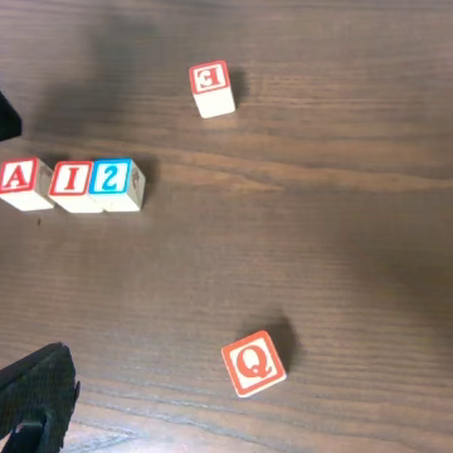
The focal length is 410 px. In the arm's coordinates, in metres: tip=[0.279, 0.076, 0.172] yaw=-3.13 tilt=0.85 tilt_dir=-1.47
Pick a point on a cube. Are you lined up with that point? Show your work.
Cube: at (210, 81)
Going straight down, the gripper lands at: (295, 395)
Gap right in the picture ~ -0.060 m
Gap up in the picture ~ 0.230 m
Picture right, in the arm's axes = (cos(yaw), sin(yaw)) = (cos(-3.13), sin(-3.13)) = (-1.000, -0.012)
Picture up, in the arm's axes = (-sin(yaw), cos(yaw)) = (0.012, -1.000)
Move = gap right * picture right + gap up * picture up = -0.060 * (-1.000, -0.012) + 0.230 * (0.012, -1.000) = (0.063, -0.229) m
Goal = tip + move = (0.279, 0.076) + (0.063, -0.229) = (0.342, -0.153) m
Distance to move = sqrt(0.063**2 + (-0.229)**2) = 0.238 m
Lined up (within 0.02 m)? 0.238 >= 0.02, so no
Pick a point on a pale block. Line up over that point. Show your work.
Pale block: at (117, 178)
Going straight down, the gripper lands at: (295, 395)
Gap right in the picture ~ -0.125 m
Gap up in the picture ~ 0.145 m
Picture right, in the arm's axes = (cos(yaw), sin(yaw)) = (cos(-3.13), sin(-3.13)) = (-1.000, -0.012)
Picture up, in the arm's axes = (-sin(yaw), cos(yaw)) = (0.012, -1.000)
Move = gap right * picture right + gap up * picture up = -0.125 * (-1.000, -0.012) + 0.145 * (0.012, -1.000) = (0.127, -0.143) m
Goal = tip + move = (0.279, 0.076) + (0.127, -0.143) = (0.406, -0.067) m
Distance to move = sqrt(0.127**2 + (-0.143)**2) = 0.191 m
Lined up before moving (within 0.02 m)? 0.191 >= 0.02, so no
